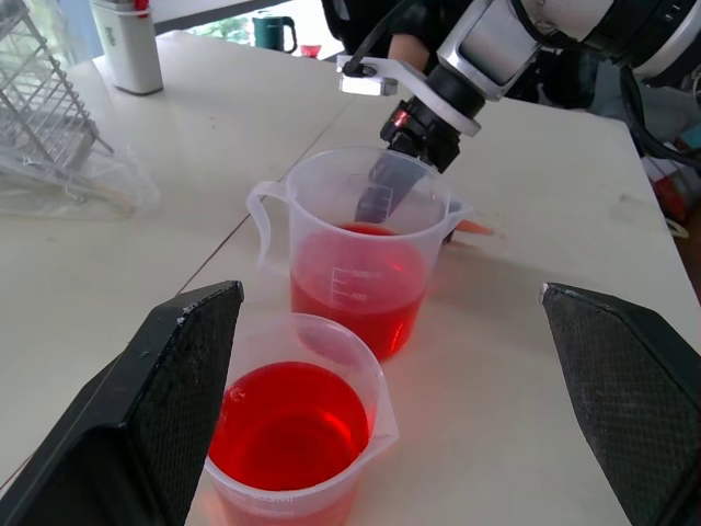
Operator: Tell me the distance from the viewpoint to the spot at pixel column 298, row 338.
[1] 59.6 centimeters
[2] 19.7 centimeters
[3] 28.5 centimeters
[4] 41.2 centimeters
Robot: [2]
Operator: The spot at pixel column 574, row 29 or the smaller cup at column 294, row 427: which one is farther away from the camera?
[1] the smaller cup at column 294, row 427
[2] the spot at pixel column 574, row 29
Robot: [2]
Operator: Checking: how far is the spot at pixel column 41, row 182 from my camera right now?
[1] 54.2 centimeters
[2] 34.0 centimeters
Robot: [2]
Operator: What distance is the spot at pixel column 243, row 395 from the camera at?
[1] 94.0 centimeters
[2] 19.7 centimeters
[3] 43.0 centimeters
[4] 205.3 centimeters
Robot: [2]
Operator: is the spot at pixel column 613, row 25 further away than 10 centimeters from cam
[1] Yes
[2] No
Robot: [1]
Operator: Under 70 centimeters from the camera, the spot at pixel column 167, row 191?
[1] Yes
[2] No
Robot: [1]
